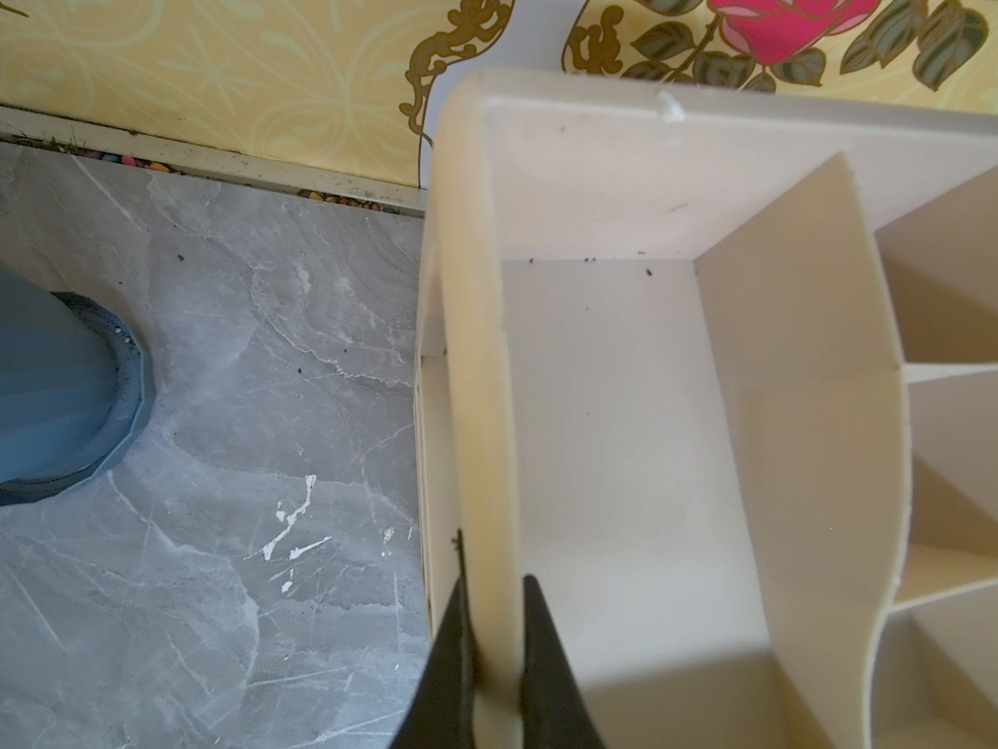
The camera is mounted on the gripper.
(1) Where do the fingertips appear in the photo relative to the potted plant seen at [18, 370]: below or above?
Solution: Below.
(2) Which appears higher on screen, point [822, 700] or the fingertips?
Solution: The fingertips.
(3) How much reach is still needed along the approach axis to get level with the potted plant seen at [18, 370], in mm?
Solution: Approximately 118 mm.
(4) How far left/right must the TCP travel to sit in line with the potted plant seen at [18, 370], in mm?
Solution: 229 mm left.
